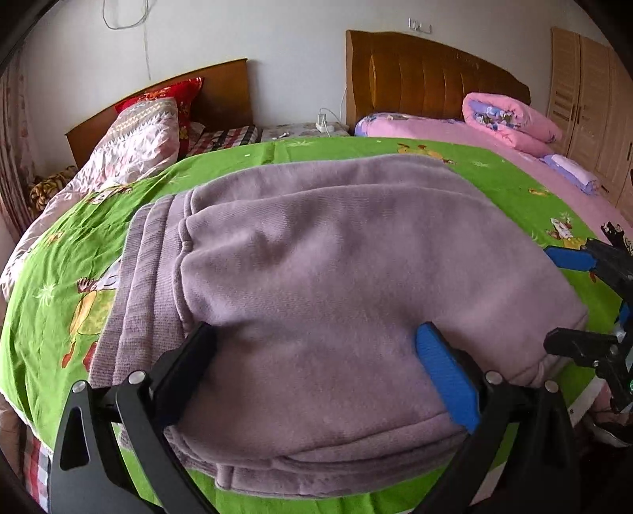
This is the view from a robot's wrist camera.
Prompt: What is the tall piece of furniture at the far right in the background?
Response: A wooden wardrobe

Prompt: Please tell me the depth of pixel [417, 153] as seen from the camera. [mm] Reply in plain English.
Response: Looking through the camera, pixel [417, 153] is about 421 millimeters away.

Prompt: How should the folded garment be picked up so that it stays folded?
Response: Support it from underneath, keeping the layers together.

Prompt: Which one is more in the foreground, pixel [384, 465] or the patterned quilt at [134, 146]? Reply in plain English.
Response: Looking at pixel [384, 465] and the patterned quilt at [134, 146], the camera sits closer to pixel [384, 465].

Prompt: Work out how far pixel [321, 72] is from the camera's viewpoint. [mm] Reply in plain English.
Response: Pixel [321, 72] has a depth from the camera of 1239 millimeters.

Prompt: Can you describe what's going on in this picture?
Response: A folded garment lies on a bright bedspread in a bedroom, with black gripper fingers with blue pads reaching in from the bottom and right edges. Behind it are two wooden headboards, some pillows and bedding, and a wooden wardrobe on the right.

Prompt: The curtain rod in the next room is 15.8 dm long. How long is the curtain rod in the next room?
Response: The curtain rod in the next room is 15.8 dm long.

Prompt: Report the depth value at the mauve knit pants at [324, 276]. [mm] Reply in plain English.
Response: Seen from the camera, the mauve knit pants at [324, 276] lies at a depth of 119 millimeters.

